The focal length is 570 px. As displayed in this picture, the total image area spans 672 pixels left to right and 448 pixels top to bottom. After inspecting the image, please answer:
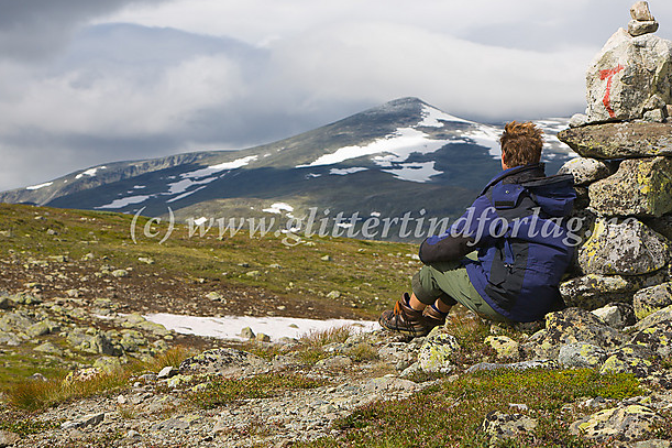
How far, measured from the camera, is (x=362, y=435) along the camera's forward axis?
7.33m

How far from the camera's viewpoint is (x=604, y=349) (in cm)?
936

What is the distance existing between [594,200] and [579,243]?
1086 mm

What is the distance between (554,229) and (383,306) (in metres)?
31.9

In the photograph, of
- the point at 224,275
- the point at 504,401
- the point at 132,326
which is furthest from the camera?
the point at 224,275

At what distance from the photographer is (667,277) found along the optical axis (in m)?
12.0

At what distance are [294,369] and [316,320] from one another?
21.8 meters

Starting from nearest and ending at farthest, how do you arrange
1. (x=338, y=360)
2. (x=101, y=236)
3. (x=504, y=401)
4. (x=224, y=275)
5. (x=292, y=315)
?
(x=504, y=401) < (x=338, y=360) < (x=292, y=315) < (x=224, y=275) < (x=101, y=236)

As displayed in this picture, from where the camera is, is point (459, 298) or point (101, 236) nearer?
point (459, 298)

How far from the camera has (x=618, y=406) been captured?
6960 millimetres

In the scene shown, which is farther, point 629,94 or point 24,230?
point 24,230

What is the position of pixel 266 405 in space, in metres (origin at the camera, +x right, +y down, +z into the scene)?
(-1.15, 3.05, 9.72)

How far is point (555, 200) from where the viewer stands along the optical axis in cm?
1005

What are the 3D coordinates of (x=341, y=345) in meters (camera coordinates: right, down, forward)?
(0.16, 3.15, 14.94)

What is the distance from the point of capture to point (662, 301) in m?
11.5

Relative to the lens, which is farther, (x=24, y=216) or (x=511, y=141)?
(x=24, y=216)

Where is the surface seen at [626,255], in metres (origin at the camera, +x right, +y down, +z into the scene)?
(6.09, 0.67, 11.59)

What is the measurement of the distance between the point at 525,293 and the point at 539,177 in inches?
83.2

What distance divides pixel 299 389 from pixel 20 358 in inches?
460

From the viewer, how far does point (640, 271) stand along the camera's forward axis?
1161cm

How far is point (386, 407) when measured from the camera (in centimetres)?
811

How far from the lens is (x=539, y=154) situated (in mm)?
10356

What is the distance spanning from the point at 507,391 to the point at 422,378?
2.13 metres
